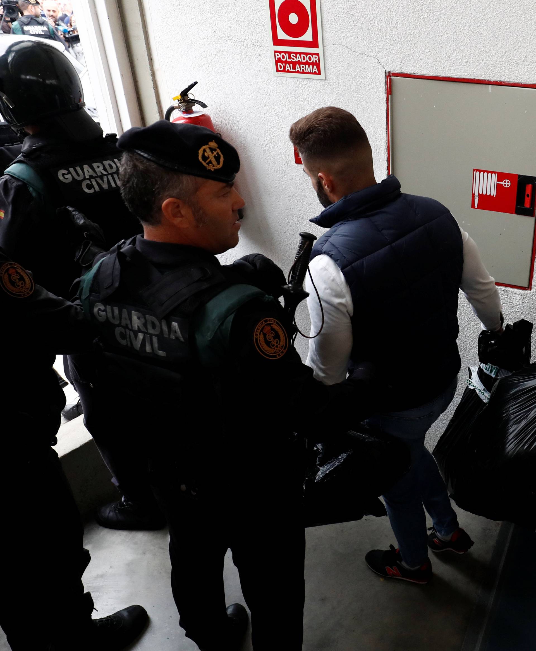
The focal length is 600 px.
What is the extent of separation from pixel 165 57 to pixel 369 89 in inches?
42.2

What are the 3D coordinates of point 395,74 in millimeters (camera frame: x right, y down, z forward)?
(421, -830, 1972)

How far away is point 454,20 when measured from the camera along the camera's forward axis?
1.78 metres

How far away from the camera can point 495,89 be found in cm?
179

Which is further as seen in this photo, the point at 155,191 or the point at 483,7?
the point at 483,7

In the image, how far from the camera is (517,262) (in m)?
2.00

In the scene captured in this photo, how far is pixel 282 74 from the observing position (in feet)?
7.50

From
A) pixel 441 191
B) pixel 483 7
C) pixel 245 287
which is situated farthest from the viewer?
pixel 441 191

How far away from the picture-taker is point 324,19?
2.07 m

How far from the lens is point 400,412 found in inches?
67.4

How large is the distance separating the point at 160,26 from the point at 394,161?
4.17ft

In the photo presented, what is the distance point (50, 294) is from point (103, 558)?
126cm

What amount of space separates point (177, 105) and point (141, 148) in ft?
4.66

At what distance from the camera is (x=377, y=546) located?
2.25 metres

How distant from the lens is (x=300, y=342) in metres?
2.86

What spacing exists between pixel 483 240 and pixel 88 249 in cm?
130

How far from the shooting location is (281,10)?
2.16 meters

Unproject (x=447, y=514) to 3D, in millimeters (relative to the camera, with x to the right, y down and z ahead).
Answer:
(622, 656, 2072)

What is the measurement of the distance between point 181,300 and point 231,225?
0.22 m

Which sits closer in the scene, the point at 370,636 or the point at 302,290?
the point at 302,290

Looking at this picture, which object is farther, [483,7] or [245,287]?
[483,7]

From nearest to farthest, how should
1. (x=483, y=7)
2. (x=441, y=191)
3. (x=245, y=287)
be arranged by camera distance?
(x=245, y=287) < (x=483, y=7) < (x=441, y=191)

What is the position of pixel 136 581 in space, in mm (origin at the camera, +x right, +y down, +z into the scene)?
(-489, 957, 2223)
